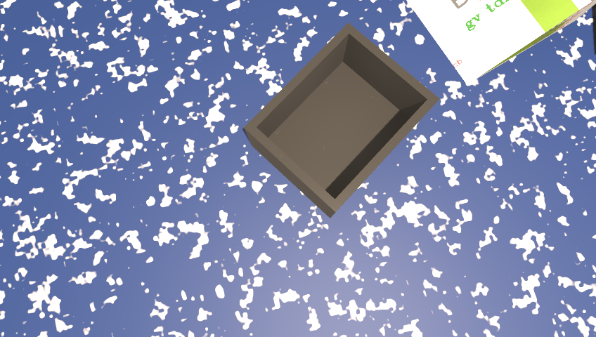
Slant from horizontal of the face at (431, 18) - 26 degrees
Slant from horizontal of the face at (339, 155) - 0 degrees
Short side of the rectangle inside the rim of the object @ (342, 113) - 6.8 cm
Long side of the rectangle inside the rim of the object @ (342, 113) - 8.9 cm
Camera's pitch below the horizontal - 79 degrees
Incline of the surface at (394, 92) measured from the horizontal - 90 degrees
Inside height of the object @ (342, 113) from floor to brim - 4.3 cm
